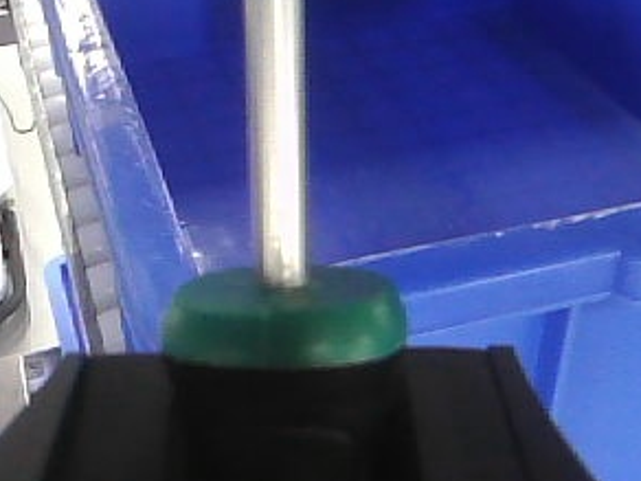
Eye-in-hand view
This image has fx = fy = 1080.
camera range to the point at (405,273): 10.6 in
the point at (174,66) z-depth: 27.7 in
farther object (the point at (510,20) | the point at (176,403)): the point at (510,20)
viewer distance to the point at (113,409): 4.1 in
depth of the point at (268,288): 4.6 in
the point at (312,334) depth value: 4.2 in
